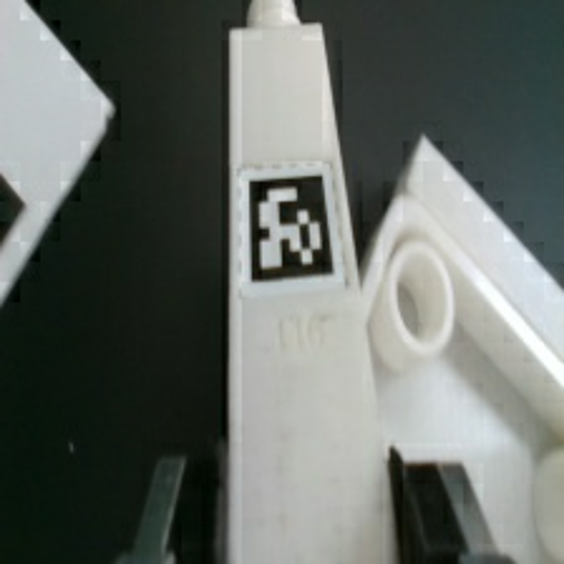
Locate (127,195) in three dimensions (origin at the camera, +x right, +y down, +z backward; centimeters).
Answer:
(-8.4, -2.5, -21.2)

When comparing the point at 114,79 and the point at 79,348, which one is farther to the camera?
the point at 114,79

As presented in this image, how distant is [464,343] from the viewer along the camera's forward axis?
221 mm

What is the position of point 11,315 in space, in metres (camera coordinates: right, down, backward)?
(-0.131, 0.010, -0.190)

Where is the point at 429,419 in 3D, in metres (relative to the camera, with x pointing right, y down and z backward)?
(0.075, 0.042, -0.210)

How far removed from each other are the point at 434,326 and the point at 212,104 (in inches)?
5.53

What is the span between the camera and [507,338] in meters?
0.206

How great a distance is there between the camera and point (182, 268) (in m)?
0.208

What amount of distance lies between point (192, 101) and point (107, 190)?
5.5 cm

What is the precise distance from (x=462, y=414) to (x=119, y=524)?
0.569 ft

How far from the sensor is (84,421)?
18.5 cm

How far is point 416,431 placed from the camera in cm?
20.8

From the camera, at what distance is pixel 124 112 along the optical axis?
0.727 feet

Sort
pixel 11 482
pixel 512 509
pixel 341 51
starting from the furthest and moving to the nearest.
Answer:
pixel 341 51
pixel 512 509
pixel 11 482

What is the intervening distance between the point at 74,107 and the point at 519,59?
28.7 cm

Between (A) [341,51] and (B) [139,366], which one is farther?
(A) [341,51]

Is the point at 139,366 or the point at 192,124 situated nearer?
the point at 139,366

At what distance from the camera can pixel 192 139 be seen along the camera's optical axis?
22.5 centimetres

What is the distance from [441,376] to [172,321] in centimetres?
14.4

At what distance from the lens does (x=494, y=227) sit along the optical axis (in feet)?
0.688

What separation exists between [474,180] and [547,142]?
61 mm

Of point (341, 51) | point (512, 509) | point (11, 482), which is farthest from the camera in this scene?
point (341, 51)

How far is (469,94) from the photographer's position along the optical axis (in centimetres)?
26.4
